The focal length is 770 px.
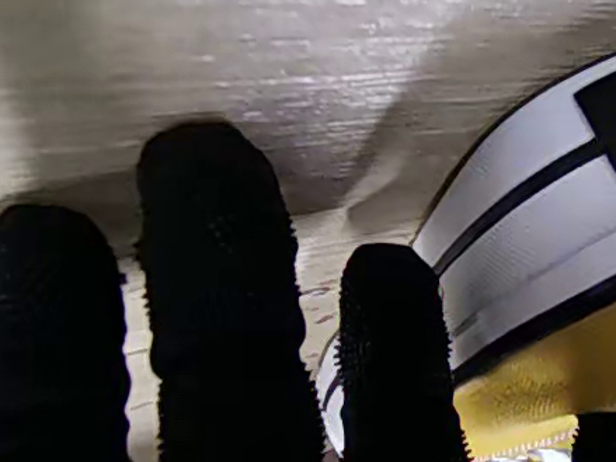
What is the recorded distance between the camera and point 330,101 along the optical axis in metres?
0.099

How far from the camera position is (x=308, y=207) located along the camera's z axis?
0.126 meters

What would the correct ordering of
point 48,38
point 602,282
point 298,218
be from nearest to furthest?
point 48,38 < point 602,282 < point 298,218

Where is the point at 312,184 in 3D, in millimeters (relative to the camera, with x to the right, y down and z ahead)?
(1, -7, 113)

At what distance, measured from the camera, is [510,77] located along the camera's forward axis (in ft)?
0.335

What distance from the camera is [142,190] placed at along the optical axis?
89mm

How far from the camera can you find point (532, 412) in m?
0.112

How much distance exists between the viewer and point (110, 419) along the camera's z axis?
0.087 meters

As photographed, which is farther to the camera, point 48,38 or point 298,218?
point 298,218

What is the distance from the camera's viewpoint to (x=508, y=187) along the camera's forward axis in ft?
0.347

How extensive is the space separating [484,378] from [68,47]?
2.88 inches

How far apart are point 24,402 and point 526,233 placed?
0.065 m

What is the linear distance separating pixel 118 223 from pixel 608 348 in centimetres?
7.1

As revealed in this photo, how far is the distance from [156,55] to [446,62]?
0.126ft

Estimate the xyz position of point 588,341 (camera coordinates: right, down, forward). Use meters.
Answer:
(0.040, 0.016, 0.104)

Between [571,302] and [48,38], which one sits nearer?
[48,38]

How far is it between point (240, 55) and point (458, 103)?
3.6 cm

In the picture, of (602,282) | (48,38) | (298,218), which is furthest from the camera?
(298,218)

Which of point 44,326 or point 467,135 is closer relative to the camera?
point 44,326

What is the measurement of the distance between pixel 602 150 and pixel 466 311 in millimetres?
31

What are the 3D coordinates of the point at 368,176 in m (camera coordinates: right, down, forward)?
(0.010, -0.008, 0.119)

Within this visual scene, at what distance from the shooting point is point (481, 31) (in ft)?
0.311

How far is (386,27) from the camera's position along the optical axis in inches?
3.43
